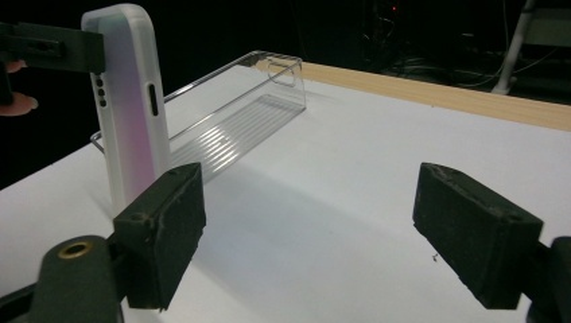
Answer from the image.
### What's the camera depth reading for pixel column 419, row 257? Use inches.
9.0 inches

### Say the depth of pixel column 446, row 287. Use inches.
8.1 inches

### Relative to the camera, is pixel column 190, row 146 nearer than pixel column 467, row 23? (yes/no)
yes

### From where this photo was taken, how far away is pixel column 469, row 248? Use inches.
2.8 inches

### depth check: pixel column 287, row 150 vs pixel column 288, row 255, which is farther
pixel column 287, row 150

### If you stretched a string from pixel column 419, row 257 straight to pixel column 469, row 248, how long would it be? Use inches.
7.0 inches

